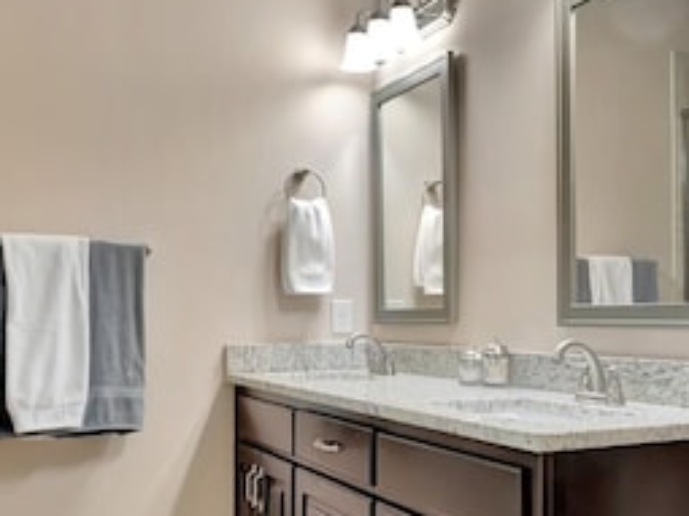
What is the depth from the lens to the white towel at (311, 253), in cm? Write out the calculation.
Opposite edges: (308, 197), (308, 296)
True size across the line of sight ≈ 35.1 cm
Size in the image = 296 - 197 = 99 px
Focal length ≈ 800 px
Distance = focal length * true size / size in the image = 800 * 35.1 / 99 = 283.6 cm
